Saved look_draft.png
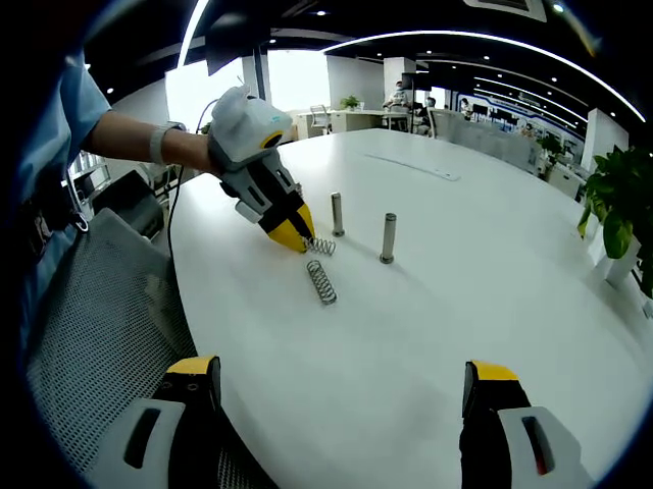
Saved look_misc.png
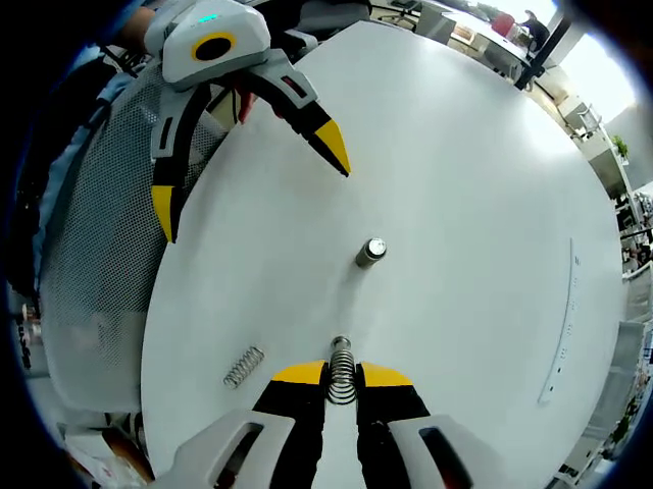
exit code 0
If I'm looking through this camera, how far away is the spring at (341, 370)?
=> about 10.1 cm
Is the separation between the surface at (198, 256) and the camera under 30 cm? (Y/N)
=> Y
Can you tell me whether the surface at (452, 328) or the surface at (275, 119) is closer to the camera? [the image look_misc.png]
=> the surface at (452, 328)
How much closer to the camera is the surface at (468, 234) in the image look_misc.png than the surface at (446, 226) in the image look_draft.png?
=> 9.2 cm
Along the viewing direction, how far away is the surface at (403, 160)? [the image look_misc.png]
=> about 21.8 cm
